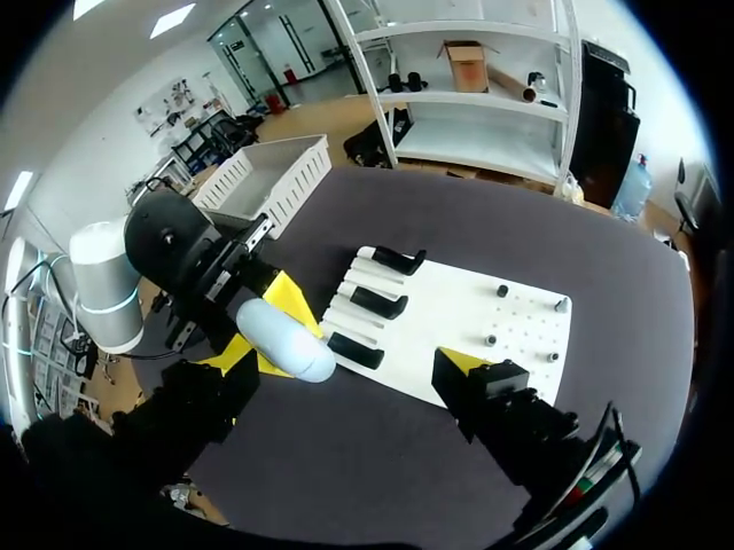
### Could you check which is nearer to the camera, pixel (310, 77) or pixel (439, 296)? Answer in JSON.
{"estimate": "pixel (439, 296)"}

### Distance from camera: which is greater, pixel (326, 198) or pixel (376, 339)? Answer in JSON.
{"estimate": "pixel (326, 198)"}

### Where along the depth axis is pixel (302, 272), counting from the camera? Use meters. Answer in JSON.
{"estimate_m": 0.364}

### Give me the range from the camera to pixel (469, 158). Use meters. Answer in JSON.
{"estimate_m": 1.232}

### Distance of pixel (489, 131) from the lens? Use meters. Answer in JSON.
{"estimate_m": 1.315}

### distance from pixel (469, 158) to pixel (326, 198)? Use meters. Answer in JSON.
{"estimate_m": 1.206}

### How distant is pixel (439, 296) from pixel (489, 131)? Use meters. Answer in JSON.
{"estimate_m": 1.680}

